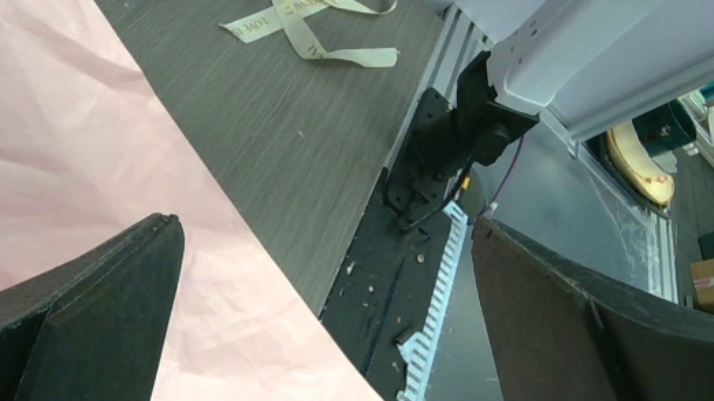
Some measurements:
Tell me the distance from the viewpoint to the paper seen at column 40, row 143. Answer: Approximately 28.2cm.
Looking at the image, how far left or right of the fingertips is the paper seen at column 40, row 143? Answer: Left: 15.4cm.
